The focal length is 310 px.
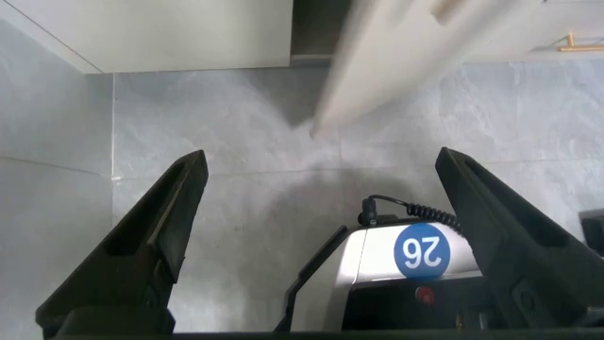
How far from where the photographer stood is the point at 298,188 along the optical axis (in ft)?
2.463

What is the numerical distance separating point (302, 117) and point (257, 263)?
0.371 m

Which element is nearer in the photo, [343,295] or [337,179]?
[343,295]

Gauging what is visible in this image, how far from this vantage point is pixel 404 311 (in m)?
0.509

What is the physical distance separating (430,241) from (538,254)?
479mm

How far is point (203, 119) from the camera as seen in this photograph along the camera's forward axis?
754 mm

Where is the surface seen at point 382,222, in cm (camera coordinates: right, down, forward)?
(14.3, 8.4, 53.6)

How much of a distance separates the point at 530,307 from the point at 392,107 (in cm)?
76.5

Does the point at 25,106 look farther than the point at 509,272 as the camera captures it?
Yes

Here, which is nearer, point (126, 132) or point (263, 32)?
point (263, 32)

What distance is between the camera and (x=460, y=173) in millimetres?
103

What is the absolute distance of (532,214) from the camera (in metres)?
0.084

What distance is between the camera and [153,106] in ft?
2.456

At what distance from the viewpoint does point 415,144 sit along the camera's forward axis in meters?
0.783

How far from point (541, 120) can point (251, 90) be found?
0.769m

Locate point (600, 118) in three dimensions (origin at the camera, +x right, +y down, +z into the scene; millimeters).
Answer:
(813, -151, 822)

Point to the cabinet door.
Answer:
(377, 66)

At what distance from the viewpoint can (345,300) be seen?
19.76 inches
